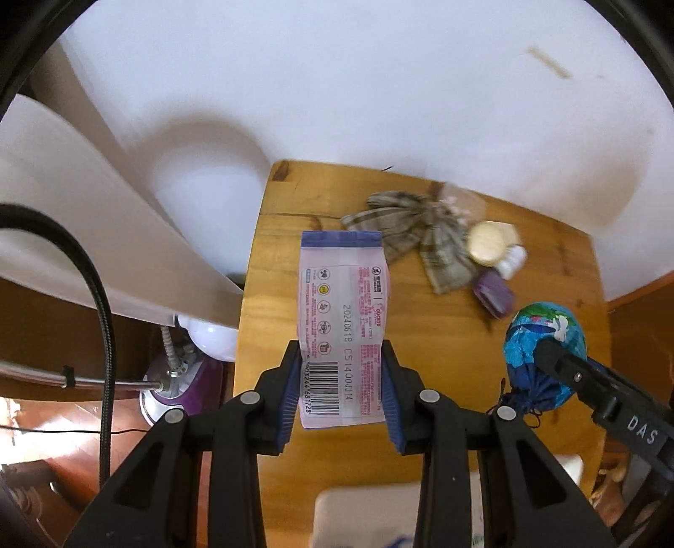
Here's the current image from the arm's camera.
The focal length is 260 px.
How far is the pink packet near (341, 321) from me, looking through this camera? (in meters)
0.120 m

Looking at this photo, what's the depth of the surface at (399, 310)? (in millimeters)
275 mm

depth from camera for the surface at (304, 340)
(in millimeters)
118 mm

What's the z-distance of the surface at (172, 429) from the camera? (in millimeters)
58 mm

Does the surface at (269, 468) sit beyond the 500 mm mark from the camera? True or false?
false

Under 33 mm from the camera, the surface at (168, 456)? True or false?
false

